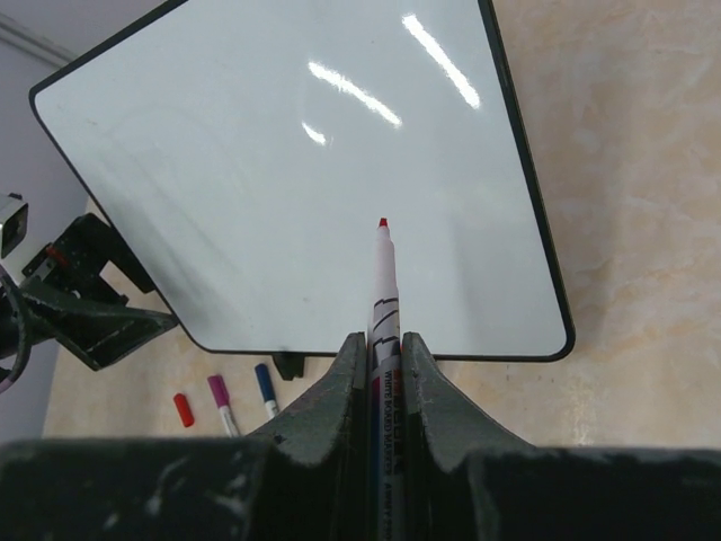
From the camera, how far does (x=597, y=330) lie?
342mm

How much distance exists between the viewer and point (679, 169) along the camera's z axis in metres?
0.330

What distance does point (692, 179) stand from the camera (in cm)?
32.4

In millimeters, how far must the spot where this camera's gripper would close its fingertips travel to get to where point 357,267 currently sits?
227

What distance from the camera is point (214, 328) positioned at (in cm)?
52.5

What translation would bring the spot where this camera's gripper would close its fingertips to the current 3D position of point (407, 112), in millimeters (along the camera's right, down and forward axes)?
(18, -113, 132)

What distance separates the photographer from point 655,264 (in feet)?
1.073

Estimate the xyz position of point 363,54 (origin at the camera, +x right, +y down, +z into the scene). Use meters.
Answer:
(0.002, -0.121, 0.273)

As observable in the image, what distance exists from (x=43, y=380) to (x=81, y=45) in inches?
22.28

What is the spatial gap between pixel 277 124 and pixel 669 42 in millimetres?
302

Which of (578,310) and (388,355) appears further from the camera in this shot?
(578,310)

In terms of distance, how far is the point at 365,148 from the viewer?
0.309m

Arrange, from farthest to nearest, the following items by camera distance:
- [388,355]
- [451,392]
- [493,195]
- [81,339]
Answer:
[81,339]
[493,195]
[388,355]
[451,392]

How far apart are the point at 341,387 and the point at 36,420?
0.931 m

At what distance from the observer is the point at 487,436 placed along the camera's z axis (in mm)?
72

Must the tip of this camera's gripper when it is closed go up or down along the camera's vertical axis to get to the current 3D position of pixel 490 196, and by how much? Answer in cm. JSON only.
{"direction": "up", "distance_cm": 6.5}

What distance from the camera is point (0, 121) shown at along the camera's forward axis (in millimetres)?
827

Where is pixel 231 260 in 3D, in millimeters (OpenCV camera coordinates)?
(-114, -8, 446)

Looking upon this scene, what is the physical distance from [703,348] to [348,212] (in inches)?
10.07

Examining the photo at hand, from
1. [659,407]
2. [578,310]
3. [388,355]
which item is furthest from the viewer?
[578,310]

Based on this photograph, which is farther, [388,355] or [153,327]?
[153,327]

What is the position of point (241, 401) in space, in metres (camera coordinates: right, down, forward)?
(-0.129, 0.144, 0.544)

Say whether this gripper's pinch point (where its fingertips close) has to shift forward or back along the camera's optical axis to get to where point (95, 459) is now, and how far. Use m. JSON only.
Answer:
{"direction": "back", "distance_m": 0.114}

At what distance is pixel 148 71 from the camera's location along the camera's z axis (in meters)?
0.357

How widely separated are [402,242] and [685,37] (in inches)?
10.50

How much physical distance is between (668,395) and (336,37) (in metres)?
0.308

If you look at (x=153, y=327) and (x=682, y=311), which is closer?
(x=682, y=311)
